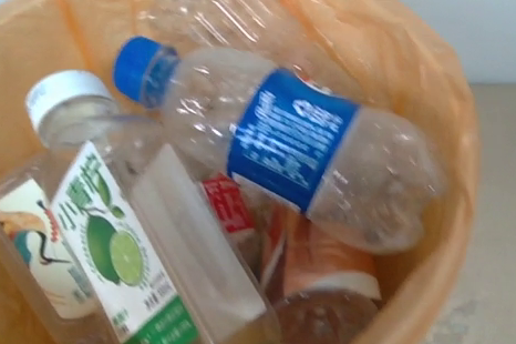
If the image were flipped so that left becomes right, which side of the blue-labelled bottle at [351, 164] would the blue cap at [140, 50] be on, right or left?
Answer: right
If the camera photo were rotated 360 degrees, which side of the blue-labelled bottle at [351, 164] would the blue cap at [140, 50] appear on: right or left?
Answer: left
